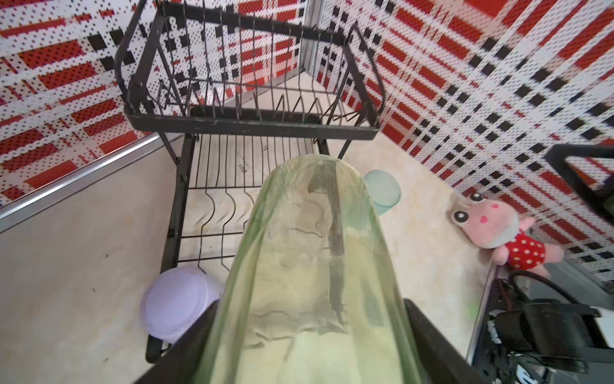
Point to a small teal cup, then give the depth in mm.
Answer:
(382, 191), 406 mm

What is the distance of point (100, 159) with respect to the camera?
0.435 metres

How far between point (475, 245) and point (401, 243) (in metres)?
0.199

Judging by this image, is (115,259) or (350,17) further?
(350,17)

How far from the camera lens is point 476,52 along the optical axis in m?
0.454

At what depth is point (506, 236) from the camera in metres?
0.470

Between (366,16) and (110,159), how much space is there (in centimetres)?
66.1

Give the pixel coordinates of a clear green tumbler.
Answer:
(315, 260)

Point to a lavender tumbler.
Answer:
(176, 305)

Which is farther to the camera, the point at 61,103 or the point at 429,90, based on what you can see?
the point at 429,90

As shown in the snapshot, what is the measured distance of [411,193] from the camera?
1.806 feet

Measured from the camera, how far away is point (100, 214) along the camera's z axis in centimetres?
37.5

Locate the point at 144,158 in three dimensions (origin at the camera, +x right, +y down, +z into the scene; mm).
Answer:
(-343, -59, 442)

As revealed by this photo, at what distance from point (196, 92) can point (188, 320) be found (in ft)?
1.643

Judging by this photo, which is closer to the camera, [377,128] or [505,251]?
[377,128]

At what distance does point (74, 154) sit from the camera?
1.363 feet

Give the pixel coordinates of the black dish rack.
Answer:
[252, 126]

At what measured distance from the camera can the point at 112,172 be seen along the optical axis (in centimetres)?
41.5

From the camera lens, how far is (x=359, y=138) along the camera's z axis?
10.51 inches

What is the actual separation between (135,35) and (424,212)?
674 millimetres

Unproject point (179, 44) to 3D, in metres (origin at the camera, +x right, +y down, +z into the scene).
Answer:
(-0.267, -0.274, 0.435)
